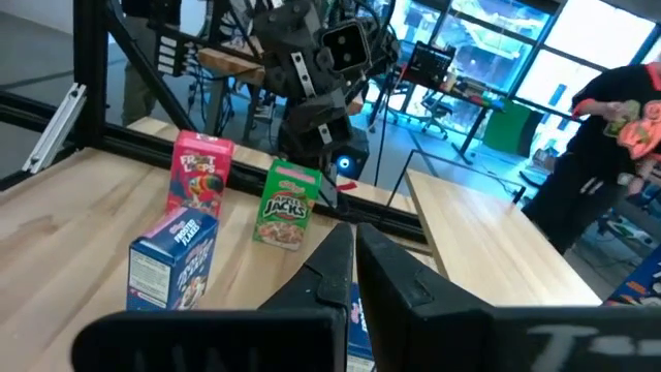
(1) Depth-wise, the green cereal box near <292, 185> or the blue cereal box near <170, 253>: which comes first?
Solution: That would be the blue cereal box.
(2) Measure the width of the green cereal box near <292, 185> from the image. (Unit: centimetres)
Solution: 7.1 cm, roughly.
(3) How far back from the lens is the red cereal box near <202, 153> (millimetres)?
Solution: Close to 447 mm.
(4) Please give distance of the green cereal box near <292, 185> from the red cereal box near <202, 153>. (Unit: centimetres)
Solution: 12.7 cm
